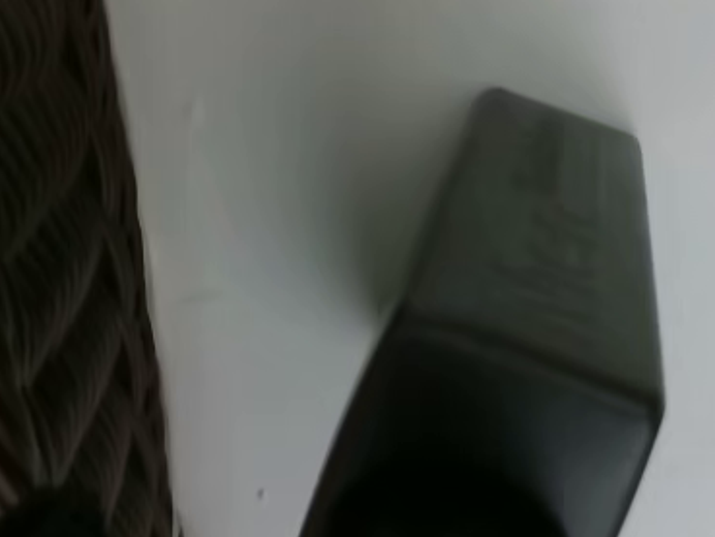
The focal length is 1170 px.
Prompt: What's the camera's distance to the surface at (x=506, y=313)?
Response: 140mm.

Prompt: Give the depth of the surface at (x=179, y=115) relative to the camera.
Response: Somewhere near 231mm.

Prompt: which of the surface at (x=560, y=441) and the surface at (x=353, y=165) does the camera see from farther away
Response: The surface at (x=353, y=165) is the more distant one.

